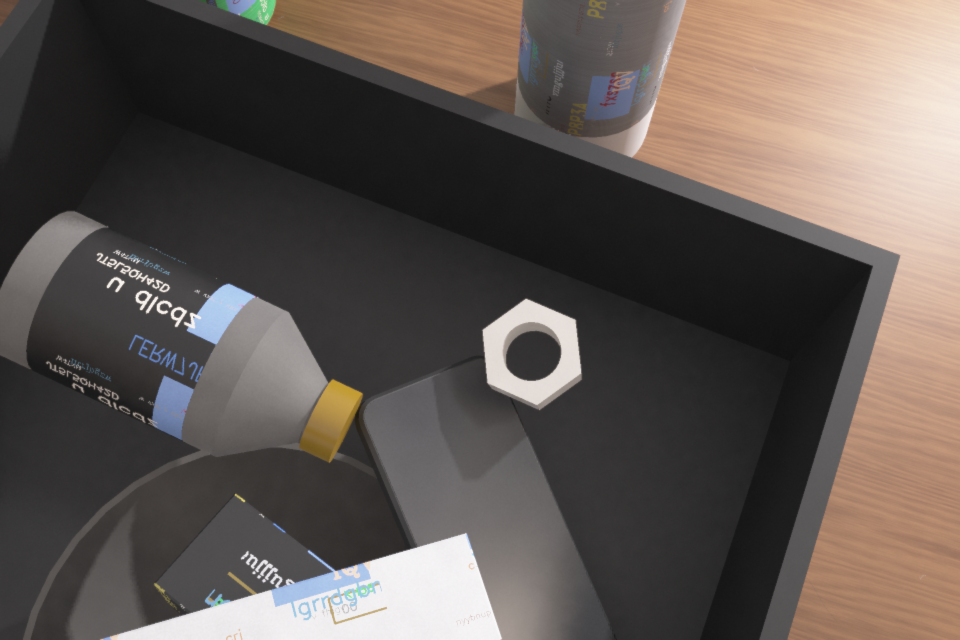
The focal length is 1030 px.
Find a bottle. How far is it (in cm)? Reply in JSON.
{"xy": [167, 344], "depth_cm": 37.7}
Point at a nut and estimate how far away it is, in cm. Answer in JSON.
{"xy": [522, 323], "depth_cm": 42.7}
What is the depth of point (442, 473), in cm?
42.3
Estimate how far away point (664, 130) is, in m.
0.586
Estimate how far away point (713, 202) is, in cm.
43.3
